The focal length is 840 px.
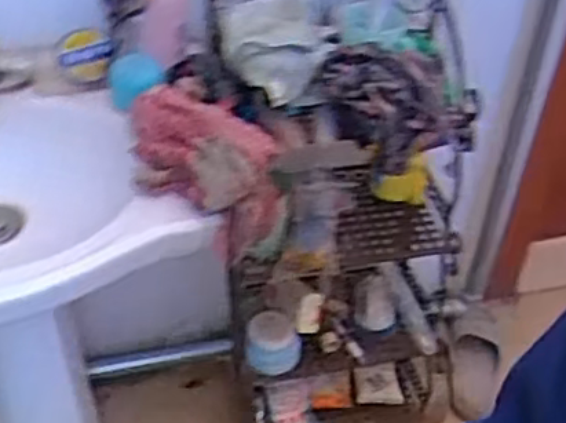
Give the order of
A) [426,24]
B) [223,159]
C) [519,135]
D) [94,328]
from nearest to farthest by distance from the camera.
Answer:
[223,159] < [426,24] < [94,328] < [519,135]

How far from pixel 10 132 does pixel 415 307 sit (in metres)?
0.773

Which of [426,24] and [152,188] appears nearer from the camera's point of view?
[152,188]

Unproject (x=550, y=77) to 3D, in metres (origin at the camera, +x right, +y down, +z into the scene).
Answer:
(0.488, -0.244, 1.527)

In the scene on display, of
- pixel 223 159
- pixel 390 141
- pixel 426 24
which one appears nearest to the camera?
pixel 223 159

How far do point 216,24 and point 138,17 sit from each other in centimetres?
10.4

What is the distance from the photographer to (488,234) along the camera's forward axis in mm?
1702

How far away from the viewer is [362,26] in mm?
1145

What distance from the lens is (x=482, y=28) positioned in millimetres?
1271

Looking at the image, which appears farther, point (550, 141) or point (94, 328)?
point (550, 141)

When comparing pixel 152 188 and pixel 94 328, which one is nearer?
pixel 152 188

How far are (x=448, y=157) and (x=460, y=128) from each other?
3.05 inches

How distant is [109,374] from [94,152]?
1.902 ft

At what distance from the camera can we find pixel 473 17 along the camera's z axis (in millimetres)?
1244

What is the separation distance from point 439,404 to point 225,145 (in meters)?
0.863

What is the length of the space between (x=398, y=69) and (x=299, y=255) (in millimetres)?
294

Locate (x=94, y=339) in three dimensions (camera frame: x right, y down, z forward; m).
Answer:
(-0.319, 0.216, 1.439)

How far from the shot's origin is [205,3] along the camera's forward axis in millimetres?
1048

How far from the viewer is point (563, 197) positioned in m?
1.950

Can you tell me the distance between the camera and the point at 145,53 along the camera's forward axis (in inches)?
41.95

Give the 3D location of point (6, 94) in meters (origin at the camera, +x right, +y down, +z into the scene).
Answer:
(-0.338, -0.143, 1.026)

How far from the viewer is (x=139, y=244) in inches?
34.16

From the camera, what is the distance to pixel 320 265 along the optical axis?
1184mm
